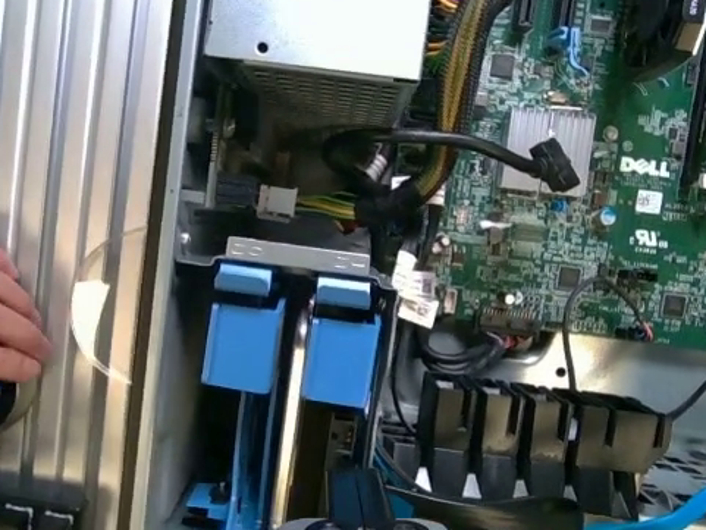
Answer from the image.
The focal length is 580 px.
distance camera the point at column 426, row 356
Tell me briefly.
Roughly 12.3in from the viewpoint.

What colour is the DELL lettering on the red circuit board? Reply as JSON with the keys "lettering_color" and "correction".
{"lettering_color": "white", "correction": "The circuit board is green, not red."}

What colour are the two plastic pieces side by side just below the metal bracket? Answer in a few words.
Both are blue.

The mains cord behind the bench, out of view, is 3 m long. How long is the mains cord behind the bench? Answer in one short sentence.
The mains cord is 3 m long.

Let me know the depth of the point at column 344, row 56. Tell me briefly.
The camera is 6.5in from the point at column 344, row 56.

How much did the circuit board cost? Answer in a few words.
Can't tell from the photo.

